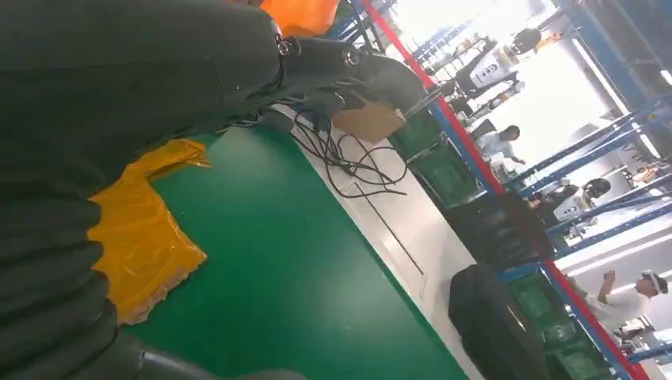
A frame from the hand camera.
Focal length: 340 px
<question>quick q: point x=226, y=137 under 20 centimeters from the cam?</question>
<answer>nope</answer>
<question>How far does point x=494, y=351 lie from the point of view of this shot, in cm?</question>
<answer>approximately 69.4 centimeters</answer>
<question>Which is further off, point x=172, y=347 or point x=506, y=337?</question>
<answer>point x=506, y=337</answer>
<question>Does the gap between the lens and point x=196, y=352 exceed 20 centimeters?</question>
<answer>yep</answer>
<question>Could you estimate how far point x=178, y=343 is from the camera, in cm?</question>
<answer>approximately 28.5 centimeters</answer>
